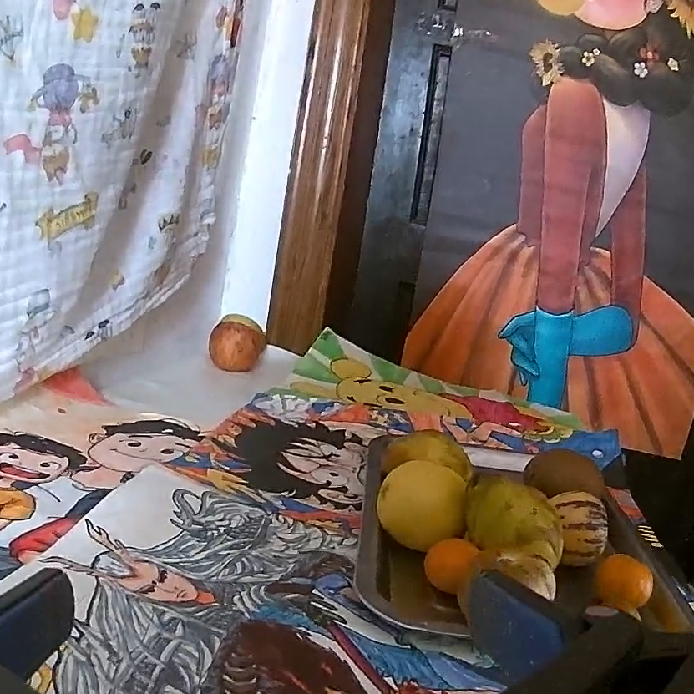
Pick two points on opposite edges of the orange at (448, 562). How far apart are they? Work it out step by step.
Physical size ~ 3.1 cm
Edges: (436, 588), (461, 537)
Size in the image = sqrt((461 - 436)**2 + (588 - 537)**2) = 57 px
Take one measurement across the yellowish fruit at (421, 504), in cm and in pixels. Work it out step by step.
Physical size ~ 5.4 cm
Edges: (420, 551), (422, 460)
Size in the image = sqrt((422 - 420)**2 + (551 - 460)**2) = 91 px
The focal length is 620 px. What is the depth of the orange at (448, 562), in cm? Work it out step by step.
Depth = focal length * physical size / size in the image = 620 * 3.1 / 57 = 33.7 cm
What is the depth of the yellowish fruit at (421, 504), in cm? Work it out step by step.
Depth = focal length * physical size / size in the image = 620 * 5.4 / 91 = 36.8 cm
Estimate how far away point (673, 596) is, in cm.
30.4
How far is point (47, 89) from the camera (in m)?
0.354
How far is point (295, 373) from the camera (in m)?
0.766
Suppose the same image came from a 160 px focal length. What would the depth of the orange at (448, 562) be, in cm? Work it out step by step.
Depth = focal length * physical size / size in the image = 160 * 3.1 / 57 = 8.7 cm
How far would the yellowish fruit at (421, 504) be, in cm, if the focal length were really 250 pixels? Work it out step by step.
Depth = focal length * physical size / size in the image = 250 * 5.4 / 91 = 14.8 cm
